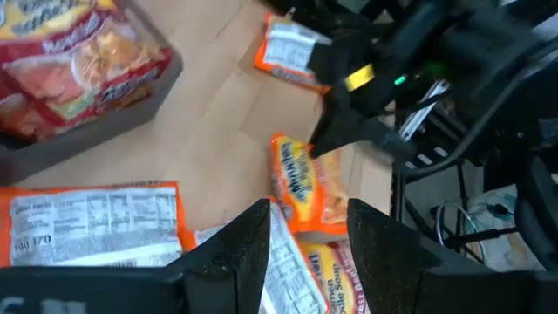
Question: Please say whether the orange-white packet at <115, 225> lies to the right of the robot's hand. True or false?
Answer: False

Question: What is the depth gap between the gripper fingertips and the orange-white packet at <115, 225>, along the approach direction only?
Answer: 0.096 meters

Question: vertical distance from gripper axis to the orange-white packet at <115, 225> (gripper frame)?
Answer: Down 0.071 meters

